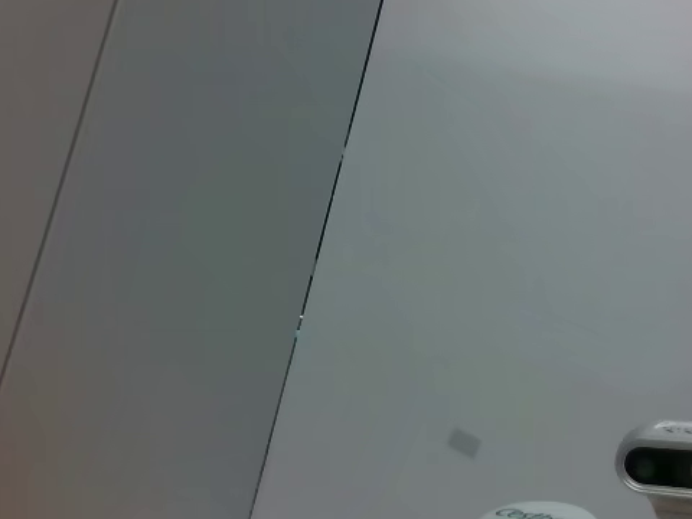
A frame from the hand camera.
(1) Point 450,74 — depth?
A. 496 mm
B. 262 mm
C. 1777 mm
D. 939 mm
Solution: D
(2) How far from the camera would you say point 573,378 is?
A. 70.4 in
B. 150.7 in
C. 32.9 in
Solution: C
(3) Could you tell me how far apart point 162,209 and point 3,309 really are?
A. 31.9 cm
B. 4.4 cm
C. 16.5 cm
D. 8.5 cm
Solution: C
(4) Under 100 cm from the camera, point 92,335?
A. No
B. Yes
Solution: B
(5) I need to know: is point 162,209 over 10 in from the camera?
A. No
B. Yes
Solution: B
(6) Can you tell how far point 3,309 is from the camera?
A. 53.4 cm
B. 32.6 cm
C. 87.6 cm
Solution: A
